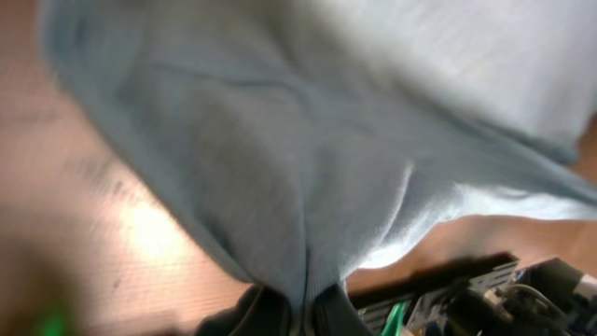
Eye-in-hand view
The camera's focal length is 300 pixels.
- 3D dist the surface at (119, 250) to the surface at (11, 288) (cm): 6.1
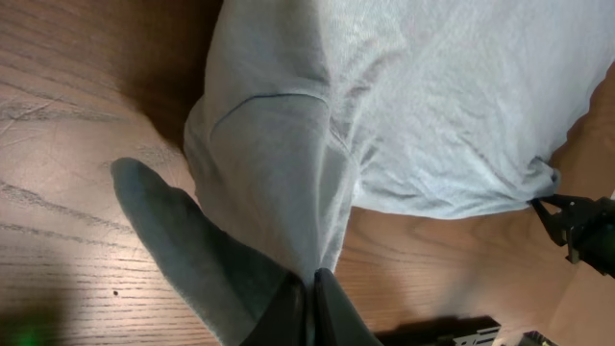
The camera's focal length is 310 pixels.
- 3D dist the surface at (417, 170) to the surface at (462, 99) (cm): 9.6
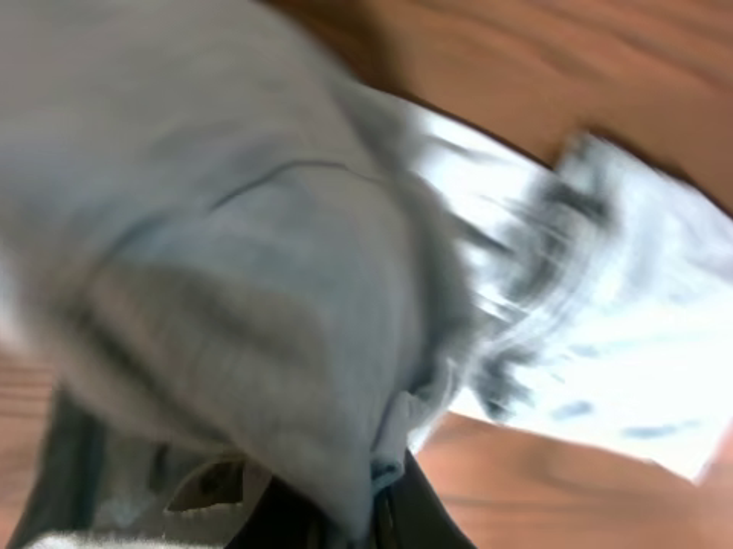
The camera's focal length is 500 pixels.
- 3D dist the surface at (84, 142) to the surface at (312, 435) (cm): 18.4
